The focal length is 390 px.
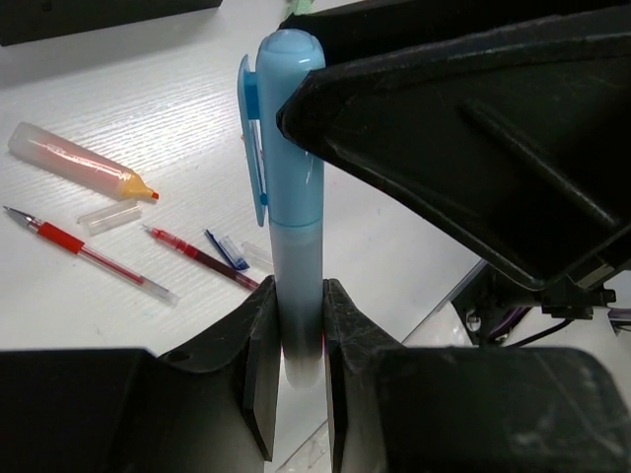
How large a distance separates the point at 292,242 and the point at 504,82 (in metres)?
0.060

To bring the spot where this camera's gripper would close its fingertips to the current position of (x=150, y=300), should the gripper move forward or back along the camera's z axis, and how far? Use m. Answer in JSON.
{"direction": "forward", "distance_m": 0.160}

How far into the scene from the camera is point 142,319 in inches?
11.96

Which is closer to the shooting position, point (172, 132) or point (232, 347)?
point (232, 347)

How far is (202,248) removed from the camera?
0.336 m

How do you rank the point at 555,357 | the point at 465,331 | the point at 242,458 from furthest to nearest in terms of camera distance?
the point at 465,331 → the point at 242,458 → the point at 555,357

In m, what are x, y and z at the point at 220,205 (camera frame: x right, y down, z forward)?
(-0.089, -0.033, 0.350)

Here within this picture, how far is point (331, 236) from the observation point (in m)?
0.411

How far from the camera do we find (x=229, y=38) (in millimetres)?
377

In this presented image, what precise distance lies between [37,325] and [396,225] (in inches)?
14.17

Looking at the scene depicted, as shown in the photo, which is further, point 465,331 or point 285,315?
point 465,331

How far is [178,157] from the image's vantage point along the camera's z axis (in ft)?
1.103

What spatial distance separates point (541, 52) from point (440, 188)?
3.1 centimetres

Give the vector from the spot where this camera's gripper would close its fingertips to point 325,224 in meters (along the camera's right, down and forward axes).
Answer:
(0.014, -0.035, 0.260)

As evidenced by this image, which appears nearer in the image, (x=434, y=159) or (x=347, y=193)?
(x=434, y=159)

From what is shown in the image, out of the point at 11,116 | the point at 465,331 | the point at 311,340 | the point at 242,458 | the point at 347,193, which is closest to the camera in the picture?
the point at 242,458

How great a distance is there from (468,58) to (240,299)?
31.0 centimetres

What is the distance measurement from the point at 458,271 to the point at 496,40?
48.0 centimetres

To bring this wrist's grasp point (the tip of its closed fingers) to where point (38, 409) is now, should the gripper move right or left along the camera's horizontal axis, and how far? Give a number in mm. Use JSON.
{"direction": "left", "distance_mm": 17}

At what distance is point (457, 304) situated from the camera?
1.629 ft

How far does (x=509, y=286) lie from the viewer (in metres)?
0.500

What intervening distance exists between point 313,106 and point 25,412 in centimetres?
6.2

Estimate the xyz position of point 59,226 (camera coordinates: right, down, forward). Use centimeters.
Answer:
(-19.1, -1.2, 28.2)

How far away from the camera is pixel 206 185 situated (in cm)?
34.6

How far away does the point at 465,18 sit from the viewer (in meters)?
0.091

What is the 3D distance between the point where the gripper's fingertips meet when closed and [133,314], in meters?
0.210

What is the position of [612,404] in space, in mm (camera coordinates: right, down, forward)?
(25, 14, 32)
